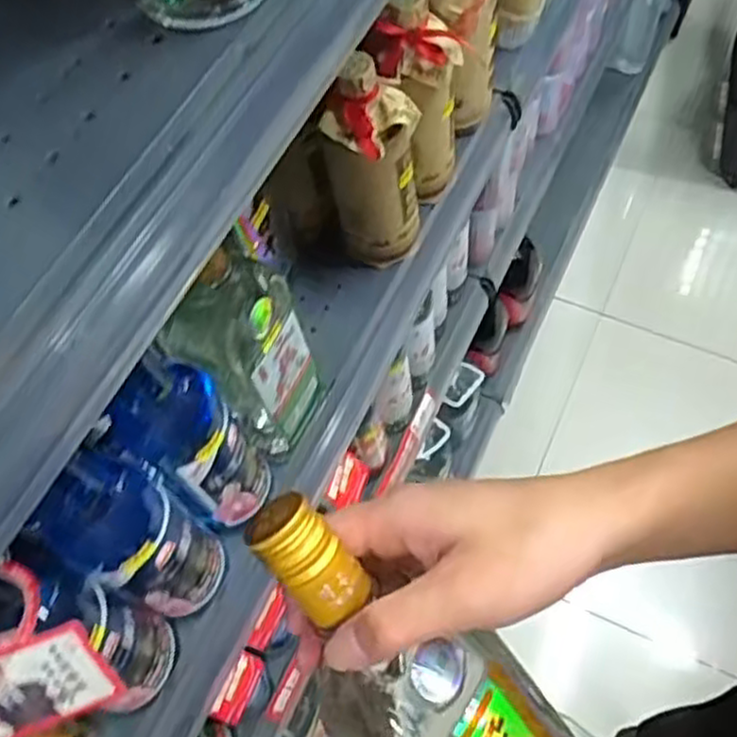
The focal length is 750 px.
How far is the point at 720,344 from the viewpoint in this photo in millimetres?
1467

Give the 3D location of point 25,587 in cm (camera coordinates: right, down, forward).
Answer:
(-17.4, 11.1, 38.5)

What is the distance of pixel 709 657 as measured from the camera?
3.621 feet

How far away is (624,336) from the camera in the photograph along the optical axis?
1.497 metres

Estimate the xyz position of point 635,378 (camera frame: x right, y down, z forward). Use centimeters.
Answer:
(55.5, 2.1, 153.9)

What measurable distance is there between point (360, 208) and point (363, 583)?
381mm

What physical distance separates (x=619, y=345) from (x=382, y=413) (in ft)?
2.669

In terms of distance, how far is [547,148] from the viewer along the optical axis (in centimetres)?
116.7

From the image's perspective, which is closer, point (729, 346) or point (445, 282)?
point (445, 282)

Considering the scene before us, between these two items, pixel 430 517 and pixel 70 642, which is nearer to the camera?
pixel 430 517

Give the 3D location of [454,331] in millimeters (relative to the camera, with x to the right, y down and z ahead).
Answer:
(121, -52, 1047)

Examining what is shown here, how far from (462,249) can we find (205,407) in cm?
53.8

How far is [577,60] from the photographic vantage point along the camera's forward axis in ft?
3.717

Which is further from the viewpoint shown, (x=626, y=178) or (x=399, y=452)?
(x=626, y=178)

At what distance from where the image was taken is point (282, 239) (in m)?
0.630

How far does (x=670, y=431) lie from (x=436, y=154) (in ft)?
3.757

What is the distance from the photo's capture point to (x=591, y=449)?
1.622 metres

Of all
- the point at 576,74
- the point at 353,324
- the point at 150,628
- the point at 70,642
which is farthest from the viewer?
the point at 576,74

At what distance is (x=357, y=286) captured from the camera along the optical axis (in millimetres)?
677

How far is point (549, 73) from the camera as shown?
103.2 centimetres

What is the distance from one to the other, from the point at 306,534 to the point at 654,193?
5.378ft

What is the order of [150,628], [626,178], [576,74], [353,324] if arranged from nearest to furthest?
[150,628] → [353,324] → [576,74] → [626,178]

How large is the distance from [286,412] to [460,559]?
28.3 cm
